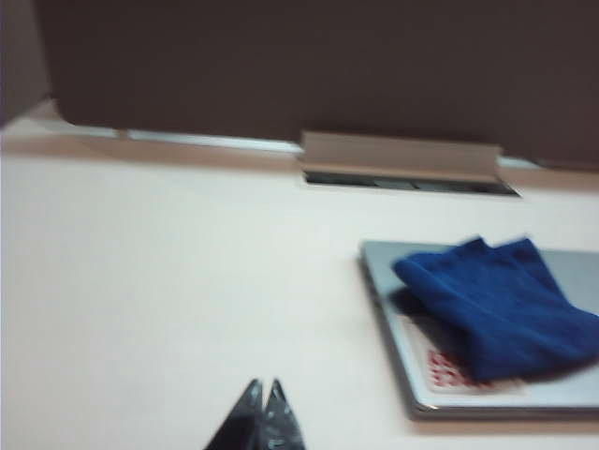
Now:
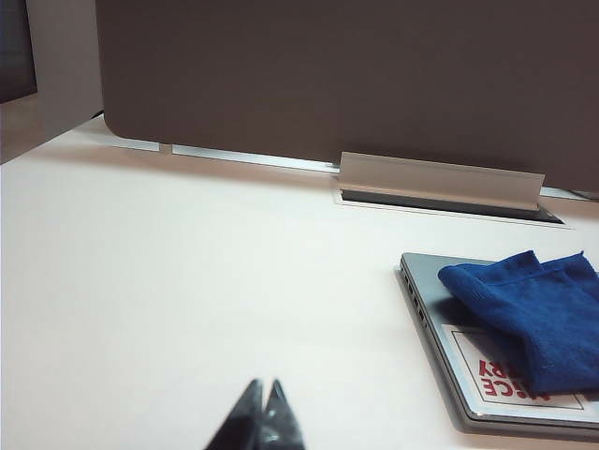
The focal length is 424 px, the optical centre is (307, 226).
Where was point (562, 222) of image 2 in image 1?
[517, 195]
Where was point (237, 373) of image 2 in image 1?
[201, 381]
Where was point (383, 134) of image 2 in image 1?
[344, 112]
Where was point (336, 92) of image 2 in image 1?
[295, 71]
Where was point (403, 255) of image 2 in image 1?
[361, 242]
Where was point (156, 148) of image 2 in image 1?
[113, 134]
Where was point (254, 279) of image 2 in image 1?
[217, 279]
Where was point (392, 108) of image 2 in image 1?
[352, 86]
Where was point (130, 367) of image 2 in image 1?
[96, 384]
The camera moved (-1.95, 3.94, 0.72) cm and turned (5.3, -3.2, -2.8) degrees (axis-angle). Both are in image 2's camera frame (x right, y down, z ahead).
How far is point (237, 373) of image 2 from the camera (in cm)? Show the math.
Match in image 1: (201, 381)
Lens distortion: small
Corrected for the turn = (201, 381) rotated by (-5.3, 3.2, 2.8) degrees = (214, 420)
Parallax in y = 420 − 373 = 47 px
Pixels from centre = 420 − 226 = 194 px
Depth = (focal length × move down − pixels from centre × move ahead) ÷ parallax = (424 × 3.94 − 194 × 0.72) ÷ 47 = (1670.56 − 139.68) ÷ 47 = 1530.88 ÷ 47 = 32.6 cm
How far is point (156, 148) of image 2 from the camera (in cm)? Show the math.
Match in image 1: (113, 134)
Lens distortion: small
Corrected for the turn = (113, 134) rotated by (-5.3, 3.2, 2.8) degrees = (147, 168)
Parallax in y = 168 − 148 = 20 px
Pixels from centre = 168 − 226 = -58 px
Depth = (focal length × move down − pixels from centre × move ahead) ÷ parallax = (424 × 3.94 − (-58) × 0.72) ÷ 20 = (1670.56 − (-41.76)) ÷ 20 = 1712.32 ÷ 20 = 85.6 cm
